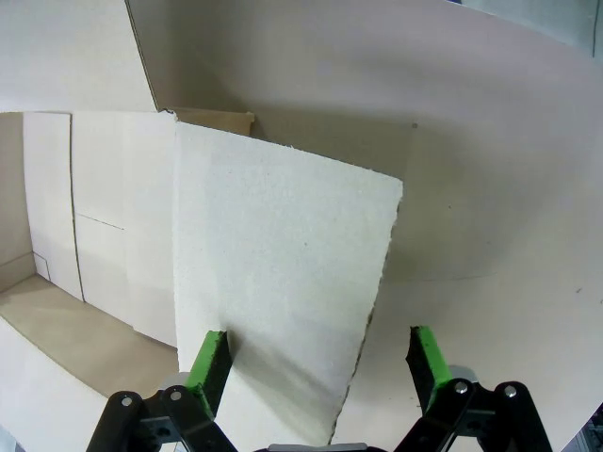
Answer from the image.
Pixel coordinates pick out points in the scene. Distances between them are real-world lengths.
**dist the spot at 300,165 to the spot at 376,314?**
roughly 187 millimeters

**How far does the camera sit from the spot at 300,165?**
roughly 120 millimeters

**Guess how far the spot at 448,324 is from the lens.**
roughly 256 millimeters

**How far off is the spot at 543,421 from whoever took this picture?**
roughly 257 millimeters

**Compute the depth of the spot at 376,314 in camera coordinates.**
roughly 271 millimeters

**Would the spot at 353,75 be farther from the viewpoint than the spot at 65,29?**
yes

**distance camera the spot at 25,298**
roughly 355 millimeters

